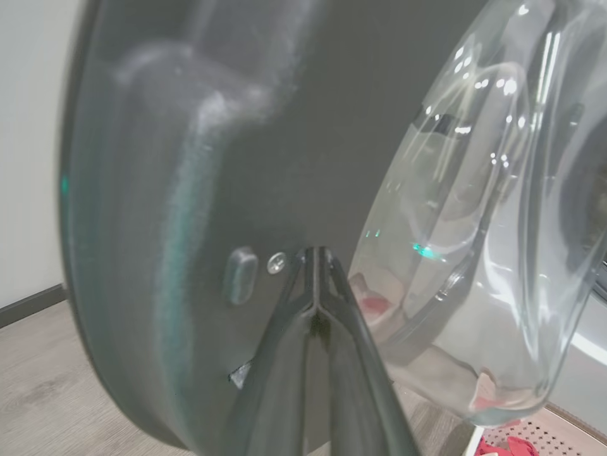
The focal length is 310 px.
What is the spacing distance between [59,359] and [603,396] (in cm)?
98.1

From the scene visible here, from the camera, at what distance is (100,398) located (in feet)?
1.994

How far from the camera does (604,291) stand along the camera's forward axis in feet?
1.281

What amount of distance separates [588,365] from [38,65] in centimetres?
101.9

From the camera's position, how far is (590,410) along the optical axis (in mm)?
446

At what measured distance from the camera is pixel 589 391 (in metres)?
0.436

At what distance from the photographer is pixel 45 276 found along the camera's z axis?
760 millimetres

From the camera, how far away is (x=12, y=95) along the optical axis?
55.3 centimetres

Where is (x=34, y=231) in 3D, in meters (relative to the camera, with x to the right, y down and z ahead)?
(-0.579, 0.007, 0.695)

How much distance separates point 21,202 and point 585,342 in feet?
3.409

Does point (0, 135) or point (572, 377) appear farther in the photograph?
point (0, 135)

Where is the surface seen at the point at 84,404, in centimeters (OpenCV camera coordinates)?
(-40.3, 32.4, 59.6)

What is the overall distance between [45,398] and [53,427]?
6.9 cm

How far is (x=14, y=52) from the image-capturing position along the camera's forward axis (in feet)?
1.712

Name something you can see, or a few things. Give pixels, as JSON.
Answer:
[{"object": "glass bowl", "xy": [478, 221]}]

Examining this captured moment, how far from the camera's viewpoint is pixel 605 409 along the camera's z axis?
42.9 centimetres

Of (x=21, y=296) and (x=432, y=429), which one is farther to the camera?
(x=21, y=296)

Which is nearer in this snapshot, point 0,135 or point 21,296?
point 0,135
